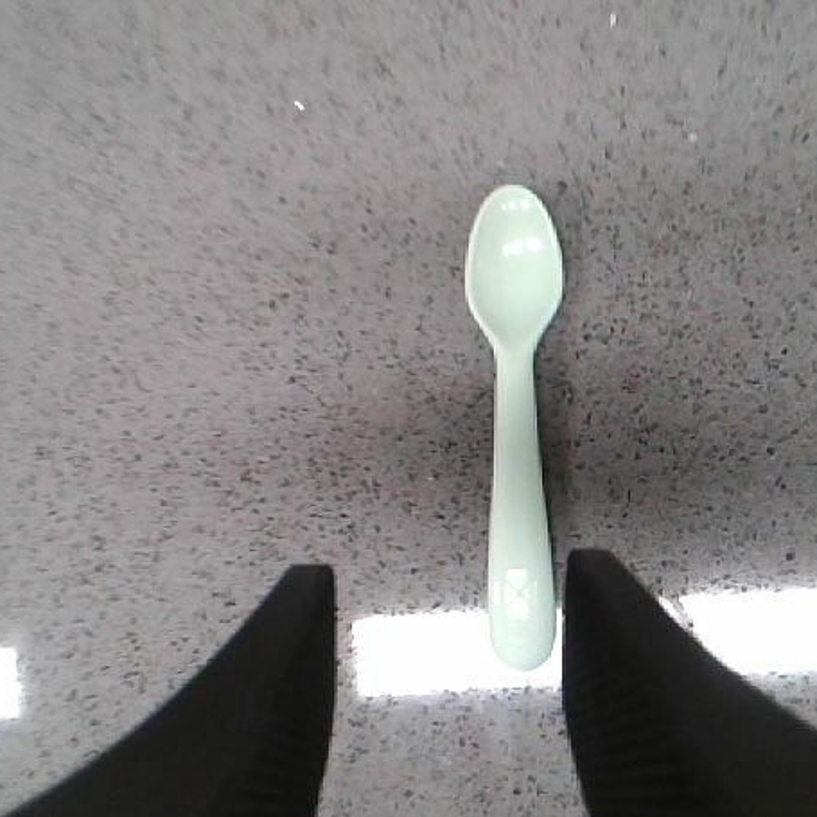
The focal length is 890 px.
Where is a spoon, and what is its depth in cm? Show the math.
Location: (514, 250)
Endpoints: (513, 185), (513, 665)
Size in the image = 665 − 185 = 480 px
True size ≈ 15.4 cm
Depth = focal length × true size / size in the image = 890 × 15.4 / 480 = 28.6 cm
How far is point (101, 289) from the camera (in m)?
0.33
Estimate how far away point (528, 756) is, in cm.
28.4
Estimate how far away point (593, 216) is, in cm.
29.8
